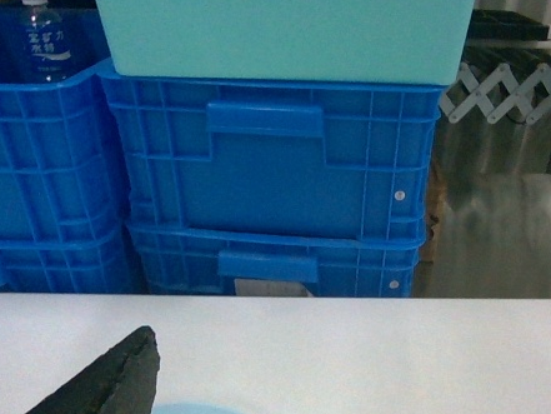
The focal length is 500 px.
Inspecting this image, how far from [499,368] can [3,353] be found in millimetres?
428

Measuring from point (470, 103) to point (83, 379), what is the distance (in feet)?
3.686

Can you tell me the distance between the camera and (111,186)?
1.707ft

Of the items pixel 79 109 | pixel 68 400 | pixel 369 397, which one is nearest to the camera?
pixel 68 400

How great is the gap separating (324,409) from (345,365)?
0.053 metres

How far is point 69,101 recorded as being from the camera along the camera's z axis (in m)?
0.447

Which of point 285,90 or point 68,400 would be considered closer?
point 68,400

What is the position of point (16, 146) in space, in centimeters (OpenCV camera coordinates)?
(-22.5, -5.2, 46.0)

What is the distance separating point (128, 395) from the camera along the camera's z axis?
8.6cm

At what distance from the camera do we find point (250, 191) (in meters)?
0.498

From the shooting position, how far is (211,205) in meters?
0.512

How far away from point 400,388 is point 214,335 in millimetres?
172

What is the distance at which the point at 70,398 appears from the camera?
7.8 centimetres

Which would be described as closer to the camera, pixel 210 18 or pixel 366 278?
pixel 210 18

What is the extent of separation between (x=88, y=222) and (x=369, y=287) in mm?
290

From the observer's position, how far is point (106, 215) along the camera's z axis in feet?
1.687

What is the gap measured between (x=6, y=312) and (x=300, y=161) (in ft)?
1.030

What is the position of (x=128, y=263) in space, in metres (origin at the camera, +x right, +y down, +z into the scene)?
(-0.161, 0.063, 0.562)

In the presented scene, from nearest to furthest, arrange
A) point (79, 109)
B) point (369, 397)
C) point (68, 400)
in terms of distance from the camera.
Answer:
point (68, 400) → point (369, 397) → point (79, 109)

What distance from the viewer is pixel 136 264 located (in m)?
0.578

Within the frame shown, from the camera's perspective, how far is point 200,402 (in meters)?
0.386

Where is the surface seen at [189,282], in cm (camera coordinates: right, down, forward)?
(-9.4, 8.3, 55.8)
